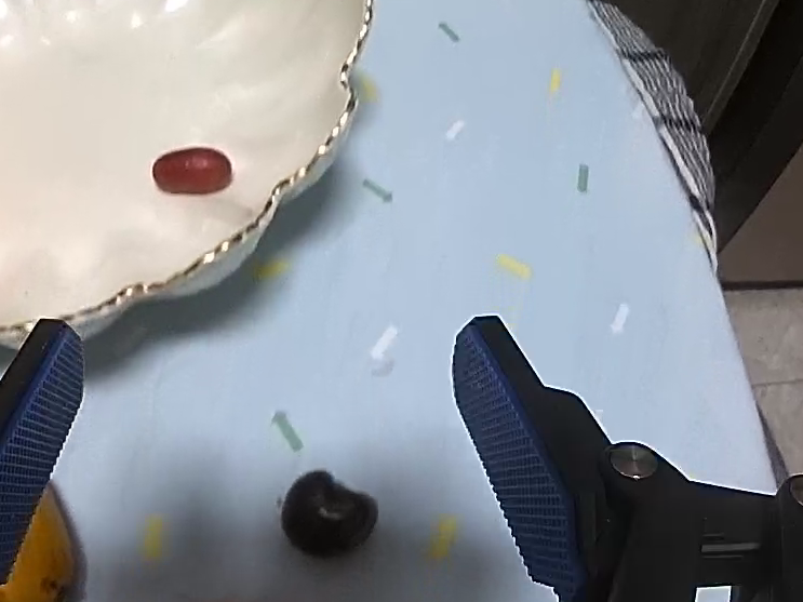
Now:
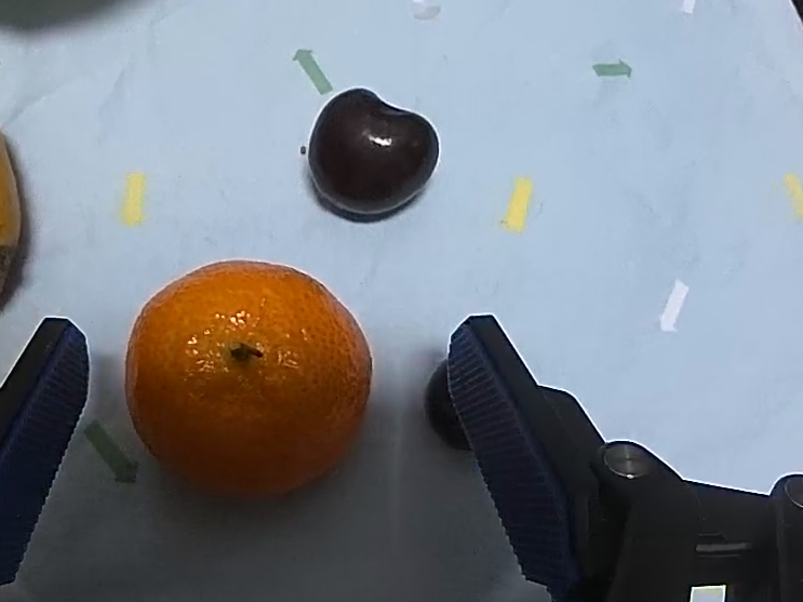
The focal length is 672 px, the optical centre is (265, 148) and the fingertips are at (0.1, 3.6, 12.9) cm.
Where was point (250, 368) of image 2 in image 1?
out of view
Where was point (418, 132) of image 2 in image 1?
[361, 507]
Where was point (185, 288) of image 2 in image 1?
out of view
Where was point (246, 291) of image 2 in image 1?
out of view
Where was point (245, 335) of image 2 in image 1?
out of view
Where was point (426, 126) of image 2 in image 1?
[367, 500]
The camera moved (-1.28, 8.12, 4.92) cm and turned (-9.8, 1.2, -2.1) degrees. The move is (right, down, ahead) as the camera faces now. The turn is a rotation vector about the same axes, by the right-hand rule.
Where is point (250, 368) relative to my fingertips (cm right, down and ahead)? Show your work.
In image 1: out of view, so can't triangulate
Estimated depth ≈ 10.8 cm
Right of the camera ≈ -0.2 cm
Down from the camera ≈ 3.7 cm
Offset = (right, down, depth) - fingertips = (-0.2, 3.7, 10.8) - (0.1, 3.6, 12.9) = (-0.3, 0.1, -2.1) cm
Would closing now pinch that exact spot? yes
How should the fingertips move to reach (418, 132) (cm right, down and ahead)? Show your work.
In image 1: (361, 507)
Lens distortion: too large to triangulate
Estimated depth ≈ 14.8 cm
Right of the camera = (x - centre x) * depth / focal length = (418 - 265) * 14.8 / 672 = 3.4 cm
Down from the camera = (y - centre y) * depth / focal length = (132 - 148) * 14.8 / 672 = -0.4 cm
Offset = (right, down, depth) - fingertips = (3.4, -0.4, 14.8) - (0.1, 3.6, 12.9) = (3.3, -4.0, 1.9) cm
Would closing now pinch that exact spot? no
